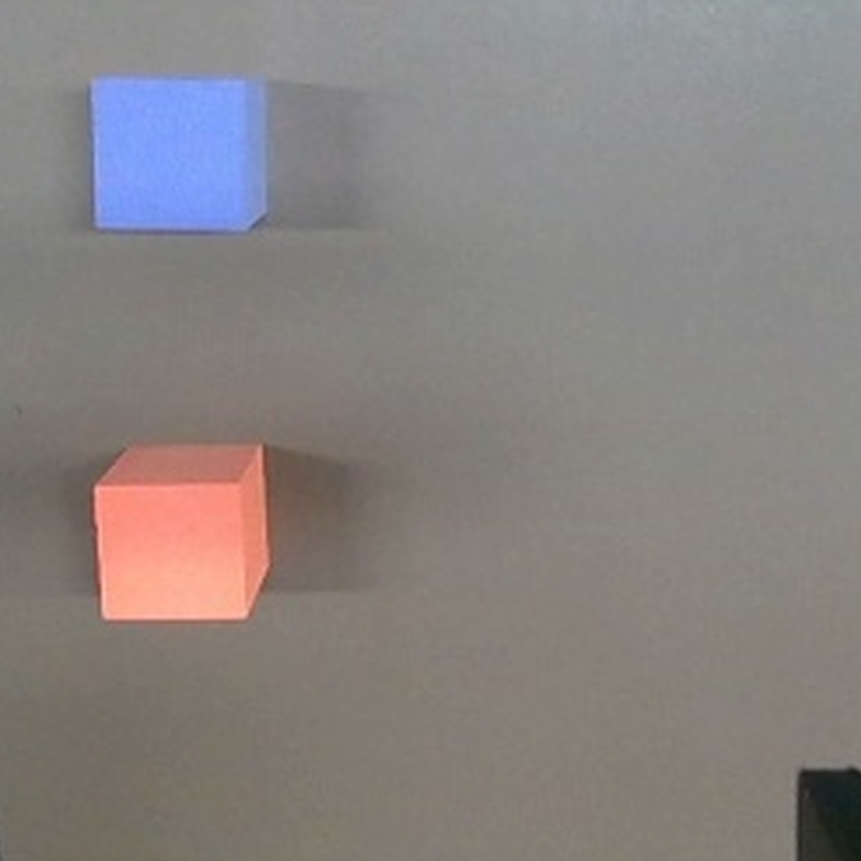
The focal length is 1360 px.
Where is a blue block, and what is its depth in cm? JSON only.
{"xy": [180, 141], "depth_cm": 53.7}
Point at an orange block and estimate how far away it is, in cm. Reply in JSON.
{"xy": [180, 509], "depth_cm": 56.6}
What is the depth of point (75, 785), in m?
0.66
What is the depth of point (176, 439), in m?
0.62
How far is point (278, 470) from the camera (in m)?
0.62
